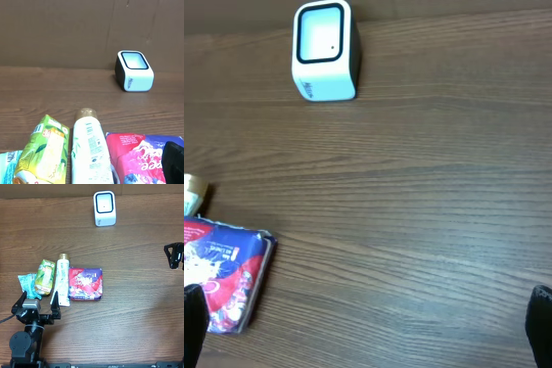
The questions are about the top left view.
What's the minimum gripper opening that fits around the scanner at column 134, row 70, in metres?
0.112
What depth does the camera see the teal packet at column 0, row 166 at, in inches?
9.4
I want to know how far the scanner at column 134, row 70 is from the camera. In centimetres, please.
48.0
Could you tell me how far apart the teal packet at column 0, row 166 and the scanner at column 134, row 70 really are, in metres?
0.409
